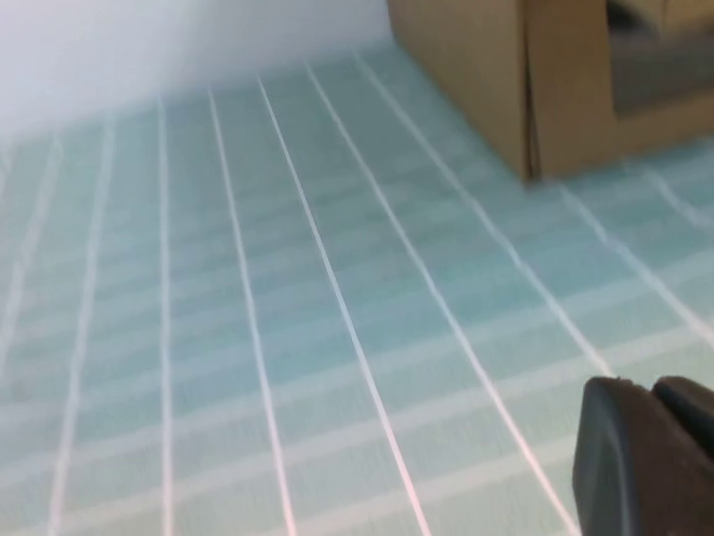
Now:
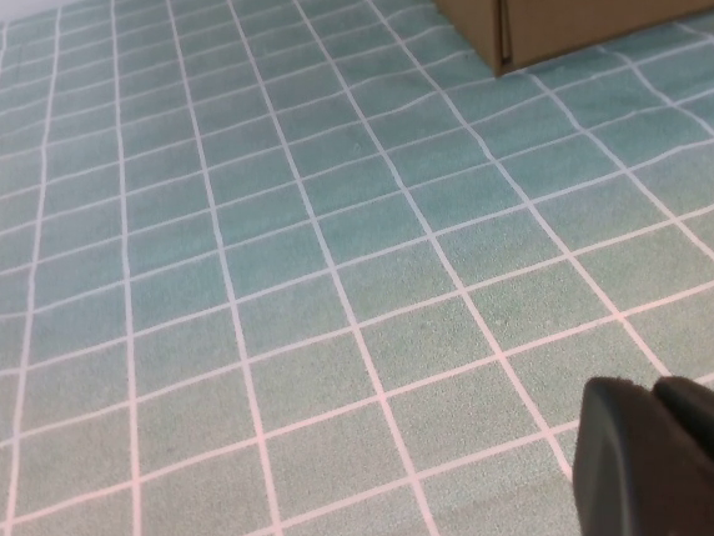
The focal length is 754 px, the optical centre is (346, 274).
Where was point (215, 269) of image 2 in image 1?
[251, 365]
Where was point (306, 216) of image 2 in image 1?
[340, 316]
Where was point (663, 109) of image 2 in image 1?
[689, 224]
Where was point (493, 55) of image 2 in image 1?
[522, 168]
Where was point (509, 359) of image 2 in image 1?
[541, 464]
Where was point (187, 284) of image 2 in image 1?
[224, 379]
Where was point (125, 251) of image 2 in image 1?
[165, 349]
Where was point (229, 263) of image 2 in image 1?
[264, 360]
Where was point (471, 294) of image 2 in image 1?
[502, 397]
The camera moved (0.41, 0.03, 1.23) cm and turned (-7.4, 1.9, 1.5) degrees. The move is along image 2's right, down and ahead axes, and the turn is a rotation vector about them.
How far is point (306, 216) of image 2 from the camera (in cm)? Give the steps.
Same point in image 1: (340, 316)
Lens distortion: small
With the camera's turn undone = (340, 316) rotated by (7.4, -1.9, -1.5) degrees = (315, 219)
Shift in x = 315 - 306 = 9 px, too small to triangulate
Depth by eye ≈ 37.0 cm
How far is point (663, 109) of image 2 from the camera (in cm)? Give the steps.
Same point in image 1: (689, 224)
Lens distortion: small
With the camera's turn undone = (689, 224) rotated by (7.4, -1.9, -1.5) degrees = (662, 117)
Shift in y = 117 - 109 = 8 px, too small to triangulate
Depth by eye ≈ 37.6 cm
